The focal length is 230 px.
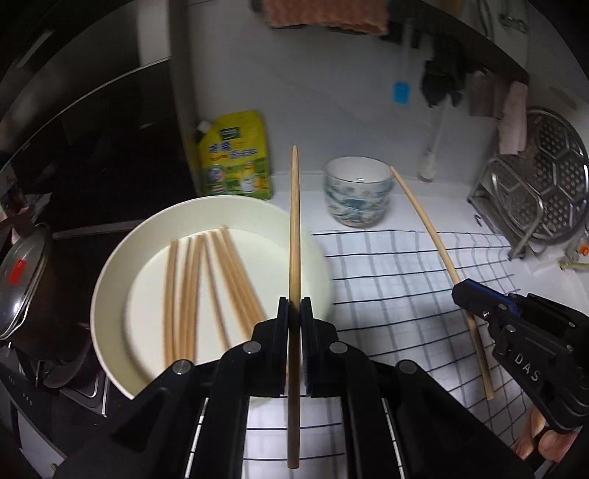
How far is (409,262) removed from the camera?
338 mm

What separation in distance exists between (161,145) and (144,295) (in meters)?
0.230

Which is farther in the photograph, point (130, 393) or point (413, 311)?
point (413, 311)

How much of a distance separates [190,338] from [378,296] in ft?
0.828

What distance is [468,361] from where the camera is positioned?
221mm

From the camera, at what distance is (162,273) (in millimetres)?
286

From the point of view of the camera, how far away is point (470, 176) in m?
0.443

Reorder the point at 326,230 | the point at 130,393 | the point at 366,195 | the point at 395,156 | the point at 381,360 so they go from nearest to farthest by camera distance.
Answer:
the point at 130,393 → the point at 381,360 → the point at 366,195 → the point at 326,230 → the point at 395,156

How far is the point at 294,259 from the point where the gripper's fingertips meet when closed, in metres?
0.029

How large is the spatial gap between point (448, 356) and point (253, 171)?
444 mm

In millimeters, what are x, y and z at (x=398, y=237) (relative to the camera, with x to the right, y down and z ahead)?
(174, -15, 350)

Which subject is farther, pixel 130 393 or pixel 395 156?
pixel 395 156

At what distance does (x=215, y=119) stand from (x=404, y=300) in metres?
0.434

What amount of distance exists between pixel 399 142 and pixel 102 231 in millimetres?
680

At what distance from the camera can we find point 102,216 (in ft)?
1.195

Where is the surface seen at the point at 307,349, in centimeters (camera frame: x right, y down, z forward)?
(0.5, 4.0, 8.1)

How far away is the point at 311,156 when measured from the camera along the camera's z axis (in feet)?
1.361

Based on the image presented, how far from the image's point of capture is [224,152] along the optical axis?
0.372 m

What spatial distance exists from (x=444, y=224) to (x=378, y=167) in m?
0.210

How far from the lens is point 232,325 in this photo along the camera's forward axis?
0.243 metres

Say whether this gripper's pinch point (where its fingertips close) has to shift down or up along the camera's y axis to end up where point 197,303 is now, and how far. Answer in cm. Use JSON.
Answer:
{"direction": "down", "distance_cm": 3.6}

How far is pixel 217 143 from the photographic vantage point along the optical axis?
0.361 metres

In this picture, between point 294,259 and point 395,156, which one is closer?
point 294,259

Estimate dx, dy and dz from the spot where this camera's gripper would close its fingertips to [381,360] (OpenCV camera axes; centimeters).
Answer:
(10.8, 10.5, 10.8)

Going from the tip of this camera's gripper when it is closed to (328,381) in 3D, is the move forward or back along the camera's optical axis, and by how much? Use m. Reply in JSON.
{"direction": "back", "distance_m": 0.063}

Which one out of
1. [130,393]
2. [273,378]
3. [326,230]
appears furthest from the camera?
[326,230]

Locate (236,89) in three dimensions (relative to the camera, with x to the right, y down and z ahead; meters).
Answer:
(-0.098, -0.268, 0.307)
